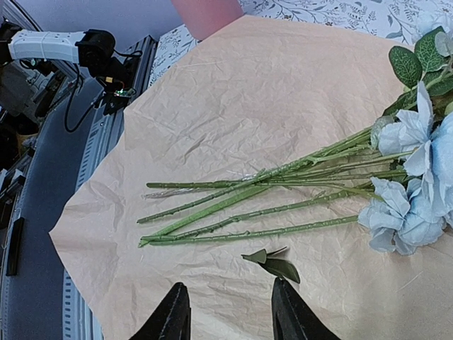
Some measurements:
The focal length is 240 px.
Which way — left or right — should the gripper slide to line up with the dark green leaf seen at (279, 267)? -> right
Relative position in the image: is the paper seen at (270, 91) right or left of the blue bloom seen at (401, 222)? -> left
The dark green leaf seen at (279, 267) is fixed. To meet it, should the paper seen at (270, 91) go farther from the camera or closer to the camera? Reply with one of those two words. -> closer
